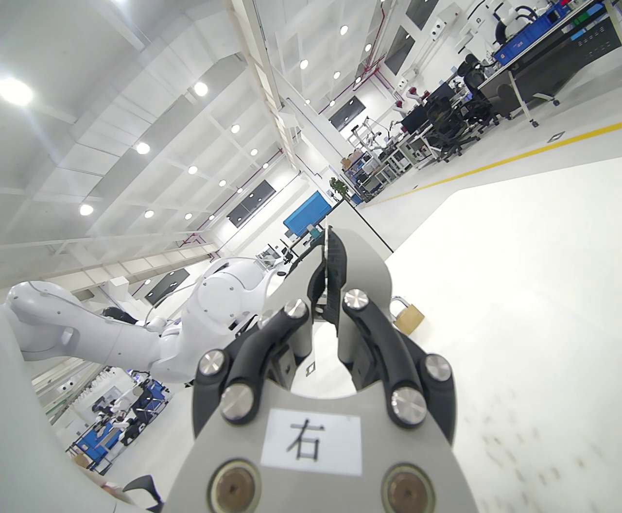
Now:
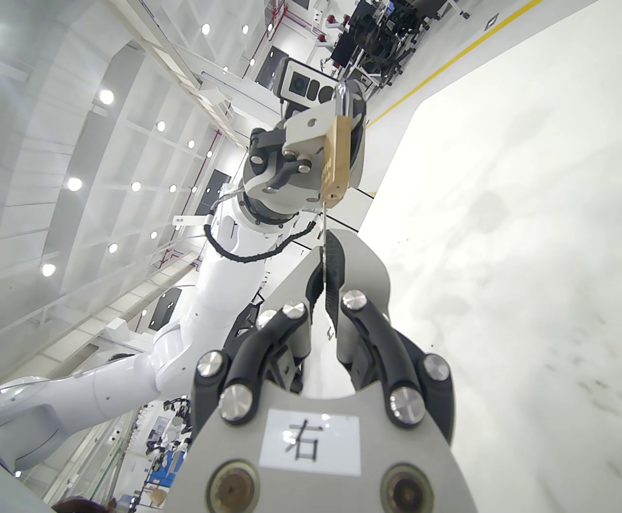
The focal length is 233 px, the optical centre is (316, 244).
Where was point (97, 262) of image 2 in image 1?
[130, 220]
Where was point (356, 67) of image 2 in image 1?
[421, 137]
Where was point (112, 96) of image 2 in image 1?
[205, 90]
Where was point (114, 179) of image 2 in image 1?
[177, 157]
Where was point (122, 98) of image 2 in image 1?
[213, 95]
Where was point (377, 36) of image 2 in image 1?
[449, 117]
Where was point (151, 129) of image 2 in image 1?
[226, 128]
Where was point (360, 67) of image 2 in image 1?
[424, 138]
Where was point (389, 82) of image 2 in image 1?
[447, 159]
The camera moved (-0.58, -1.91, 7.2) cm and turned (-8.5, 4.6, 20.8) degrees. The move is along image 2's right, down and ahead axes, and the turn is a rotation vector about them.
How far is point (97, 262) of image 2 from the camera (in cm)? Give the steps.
Match in image 1: (130, 220)
Lens distortion: too large to triangulate
Depth by eye ~ 382.1 cm
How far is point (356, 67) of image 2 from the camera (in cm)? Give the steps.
Match in image 1: (421, 137)
Lens distortion: small
With the camera's turn undone = (421, 137) rotated by (8.5, -4.6, -20.8) degrees = (355, 66)
Shift in x = 355 - 356 = -1 px, too small to triangulate
Depth by eye ~ 380.2 cm
